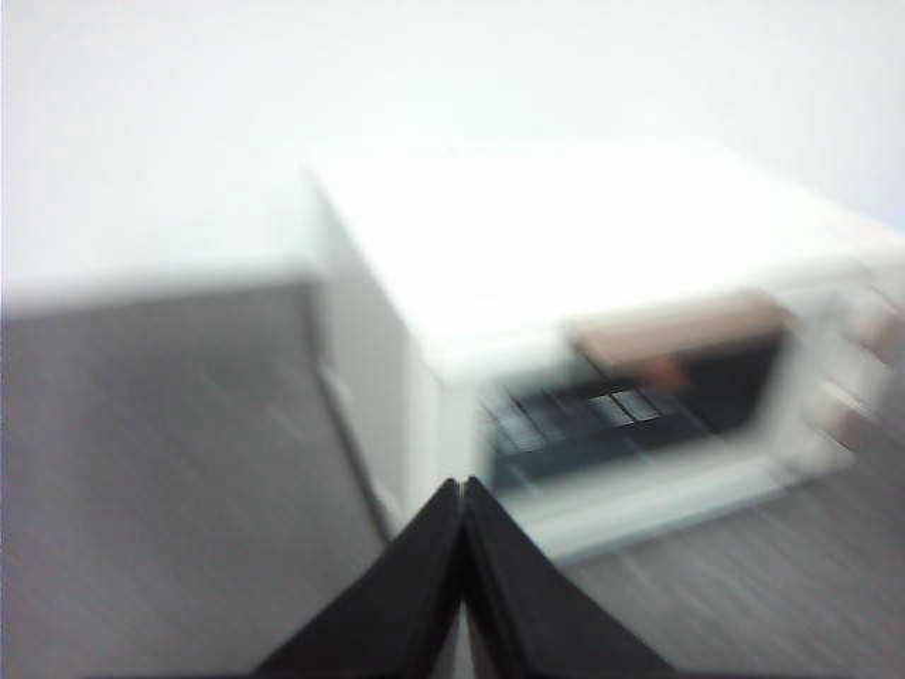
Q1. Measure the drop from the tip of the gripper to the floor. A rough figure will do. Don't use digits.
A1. two hundred sixty-six millimetres

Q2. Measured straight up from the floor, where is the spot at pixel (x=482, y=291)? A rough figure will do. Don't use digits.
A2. two hundred four millimetres

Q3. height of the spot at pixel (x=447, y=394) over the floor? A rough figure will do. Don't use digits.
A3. one hundred sixty-two millimetres

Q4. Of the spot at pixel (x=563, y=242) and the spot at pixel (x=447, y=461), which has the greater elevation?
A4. the spot at pixel (x=563, y=242)

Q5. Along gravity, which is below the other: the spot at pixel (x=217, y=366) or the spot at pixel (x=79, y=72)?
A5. the spot at pixel (x=217, y=366)

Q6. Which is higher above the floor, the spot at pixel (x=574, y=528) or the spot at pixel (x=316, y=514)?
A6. the spot at pixel (x=574, y=528)

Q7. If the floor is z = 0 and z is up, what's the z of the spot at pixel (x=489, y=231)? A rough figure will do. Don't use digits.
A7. two hundred five millimetres

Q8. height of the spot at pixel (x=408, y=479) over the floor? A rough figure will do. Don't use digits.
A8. one hundred eight millimetres

